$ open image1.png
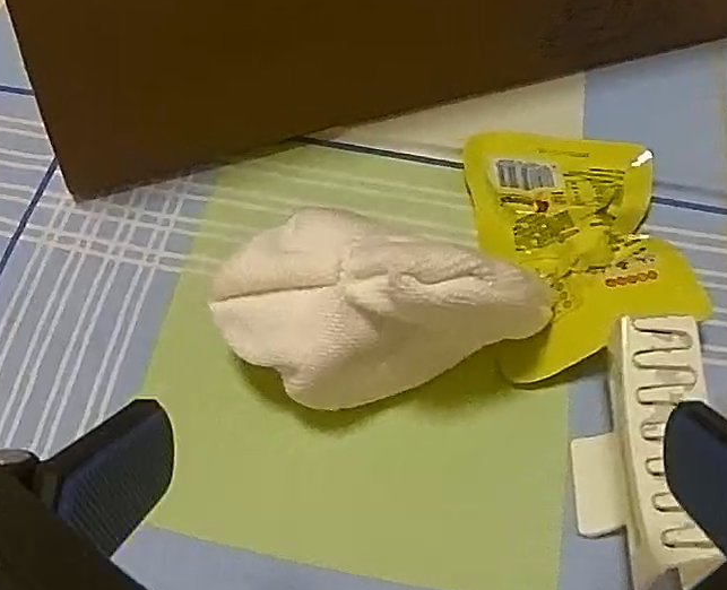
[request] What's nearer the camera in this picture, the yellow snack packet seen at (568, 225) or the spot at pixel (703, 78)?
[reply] the yellow snack packet seen at (568, 225)
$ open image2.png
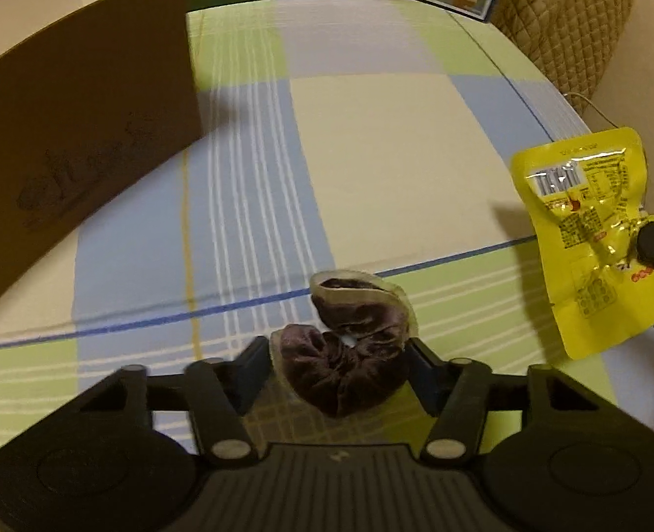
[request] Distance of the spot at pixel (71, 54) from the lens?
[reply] 0.111 m
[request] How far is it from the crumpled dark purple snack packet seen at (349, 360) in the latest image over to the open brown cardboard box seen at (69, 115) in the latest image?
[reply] 0.171 m
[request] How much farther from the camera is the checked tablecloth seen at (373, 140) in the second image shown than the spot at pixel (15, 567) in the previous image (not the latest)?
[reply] 0.161 m
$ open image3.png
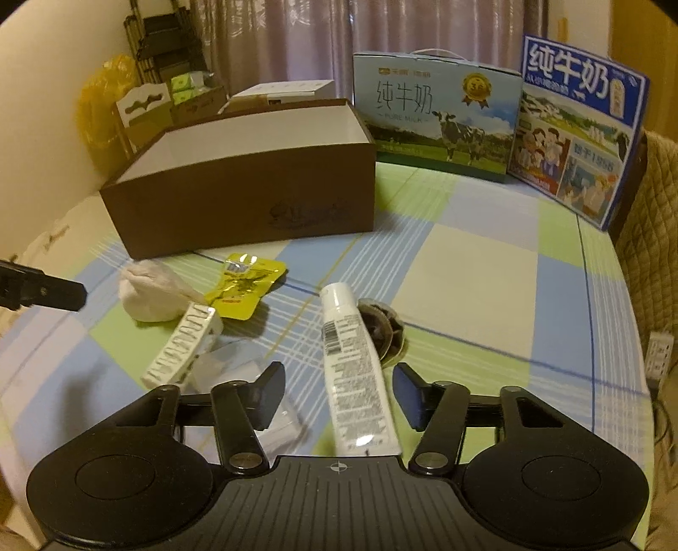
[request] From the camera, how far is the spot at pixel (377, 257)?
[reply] 0.355 m
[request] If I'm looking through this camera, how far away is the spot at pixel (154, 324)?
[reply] 0.297 m
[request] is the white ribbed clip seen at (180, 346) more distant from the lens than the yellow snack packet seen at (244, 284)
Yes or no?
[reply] no
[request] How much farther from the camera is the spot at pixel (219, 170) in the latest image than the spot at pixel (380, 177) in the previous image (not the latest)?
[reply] 0.087 m
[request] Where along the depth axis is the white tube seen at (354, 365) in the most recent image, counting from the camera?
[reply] 0.211 m
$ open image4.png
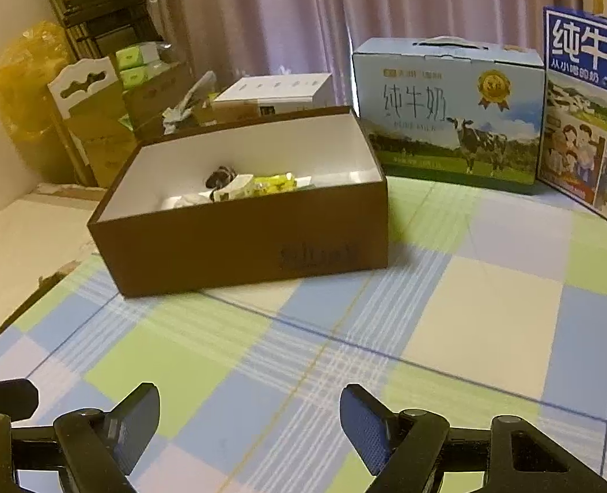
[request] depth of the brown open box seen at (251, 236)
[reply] 0.471 m
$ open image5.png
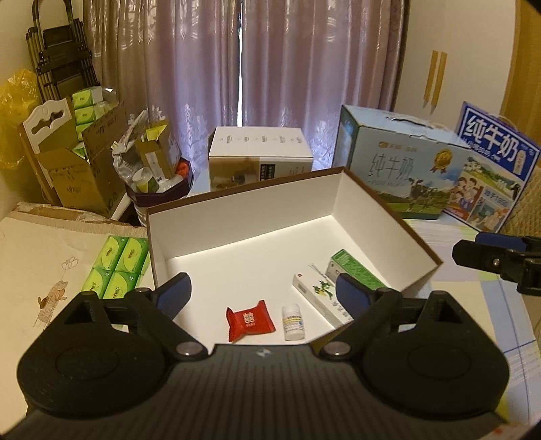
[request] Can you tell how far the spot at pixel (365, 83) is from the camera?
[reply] 1.114 m
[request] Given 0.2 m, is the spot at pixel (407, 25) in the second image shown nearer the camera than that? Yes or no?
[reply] no
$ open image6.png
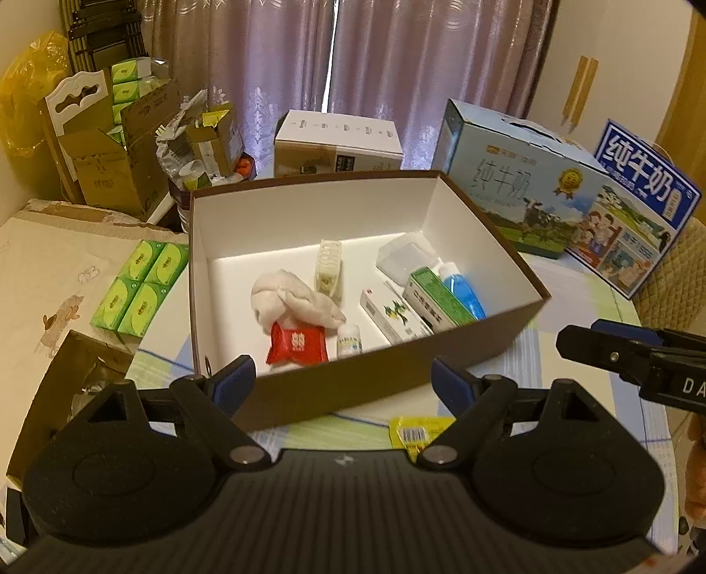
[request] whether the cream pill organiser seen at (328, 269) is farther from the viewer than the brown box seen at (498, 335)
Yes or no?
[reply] yes
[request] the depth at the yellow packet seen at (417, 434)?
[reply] 0.299 m
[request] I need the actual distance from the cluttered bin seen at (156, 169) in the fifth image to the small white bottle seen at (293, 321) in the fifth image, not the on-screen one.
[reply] 0.826 m
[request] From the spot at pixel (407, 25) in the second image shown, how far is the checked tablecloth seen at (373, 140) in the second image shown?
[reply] 0.204 m
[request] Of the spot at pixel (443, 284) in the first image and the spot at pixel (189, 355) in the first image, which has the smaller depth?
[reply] the spot at pixel (443, 284) in the first image
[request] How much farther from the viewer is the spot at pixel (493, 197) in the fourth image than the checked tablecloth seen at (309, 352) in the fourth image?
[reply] 0.175 m
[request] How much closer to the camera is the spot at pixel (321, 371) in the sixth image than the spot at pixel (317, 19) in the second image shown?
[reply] 0.087 m
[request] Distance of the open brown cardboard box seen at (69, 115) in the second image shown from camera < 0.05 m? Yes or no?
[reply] no
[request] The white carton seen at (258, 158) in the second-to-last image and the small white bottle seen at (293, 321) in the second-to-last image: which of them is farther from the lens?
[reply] the white carton
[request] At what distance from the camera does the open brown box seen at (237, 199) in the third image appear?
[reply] 0.337 m
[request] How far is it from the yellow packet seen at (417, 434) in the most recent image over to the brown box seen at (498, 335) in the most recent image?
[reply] 0.132 m
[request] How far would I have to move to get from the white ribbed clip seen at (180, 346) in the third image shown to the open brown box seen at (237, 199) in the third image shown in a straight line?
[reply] 0.185 m
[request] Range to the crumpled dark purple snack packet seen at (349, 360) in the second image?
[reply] 0.139 m
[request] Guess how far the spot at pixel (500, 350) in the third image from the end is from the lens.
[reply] 0.389 m
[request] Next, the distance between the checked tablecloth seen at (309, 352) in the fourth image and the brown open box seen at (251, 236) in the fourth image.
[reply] 0.141 m
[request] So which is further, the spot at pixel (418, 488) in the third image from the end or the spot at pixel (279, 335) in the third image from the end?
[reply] the spot at pixel (279, 335) in the third image from the end
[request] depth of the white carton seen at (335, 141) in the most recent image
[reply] 0.430 m
